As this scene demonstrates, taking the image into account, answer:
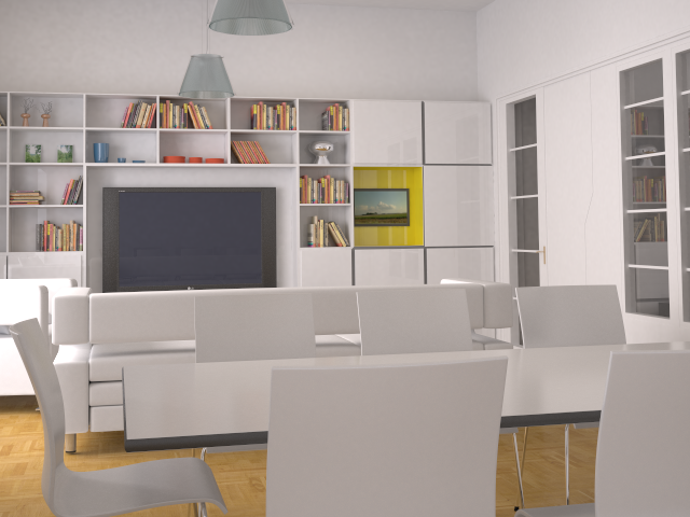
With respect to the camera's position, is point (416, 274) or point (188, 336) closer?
point (188, 336)

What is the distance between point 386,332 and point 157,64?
20.1 feet

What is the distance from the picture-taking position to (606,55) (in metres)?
7.37

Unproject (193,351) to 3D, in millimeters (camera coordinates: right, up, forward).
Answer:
(-834, -510, 5329)

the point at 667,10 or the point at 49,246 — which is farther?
the point at 49,246

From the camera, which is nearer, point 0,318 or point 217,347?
point 217,347

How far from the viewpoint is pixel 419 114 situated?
31.3 ft

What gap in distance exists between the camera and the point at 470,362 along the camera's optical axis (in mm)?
1870

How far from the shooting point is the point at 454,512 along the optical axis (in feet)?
6.44

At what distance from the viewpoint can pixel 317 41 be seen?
31.7 feet

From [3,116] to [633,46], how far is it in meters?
5.68

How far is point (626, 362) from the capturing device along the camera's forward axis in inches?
77.6

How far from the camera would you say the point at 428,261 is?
9.58 metres

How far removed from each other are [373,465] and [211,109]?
780 cm

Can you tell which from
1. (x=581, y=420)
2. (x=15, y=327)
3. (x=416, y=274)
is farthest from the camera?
(x=416, y=274)

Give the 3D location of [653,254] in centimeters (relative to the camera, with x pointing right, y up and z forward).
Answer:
(224, 3, 694)

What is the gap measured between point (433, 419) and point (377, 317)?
2058mm

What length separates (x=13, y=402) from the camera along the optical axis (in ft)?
22.4

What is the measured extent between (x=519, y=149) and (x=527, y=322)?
5.32 metres

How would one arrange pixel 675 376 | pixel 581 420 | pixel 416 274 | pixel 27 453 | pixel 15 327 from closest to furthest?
pixel 675 376 → pixel 581 420 → pixel 15 327 → pixel 27 453 → pixel 416 274

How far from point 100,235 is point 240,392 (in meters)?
6.72

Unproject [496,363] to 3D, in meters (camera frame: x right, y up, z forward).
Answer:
(0.30, -0.21, 1.90)

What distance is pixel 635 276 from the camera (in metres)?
7.20
